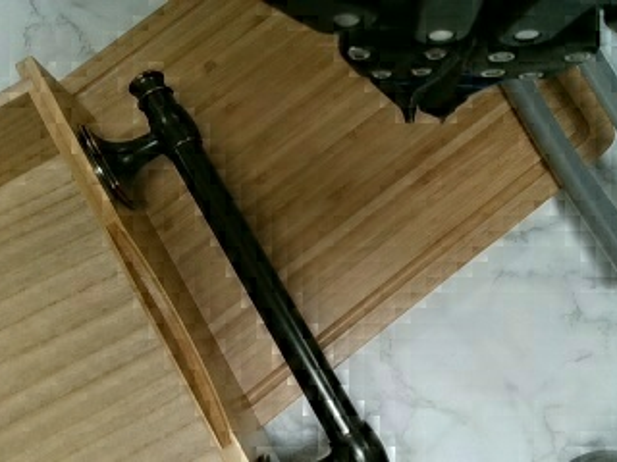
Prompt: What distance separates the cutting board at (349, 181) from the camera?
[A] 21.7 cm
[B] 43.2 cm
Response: B

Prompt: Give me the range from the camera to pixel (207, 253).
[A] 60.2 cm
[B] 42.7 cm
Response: B

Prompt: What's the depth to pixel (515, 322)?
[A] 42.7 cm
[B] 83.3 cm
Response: A

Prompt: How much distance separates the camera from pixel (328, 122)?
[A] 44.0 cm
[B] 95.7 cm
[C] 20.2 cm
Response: A

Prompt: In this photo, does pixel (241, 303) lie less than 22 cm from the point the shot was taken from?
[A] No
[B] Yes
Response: A

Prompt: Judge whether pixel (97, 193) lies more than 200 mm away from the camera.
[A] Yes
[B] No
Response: A

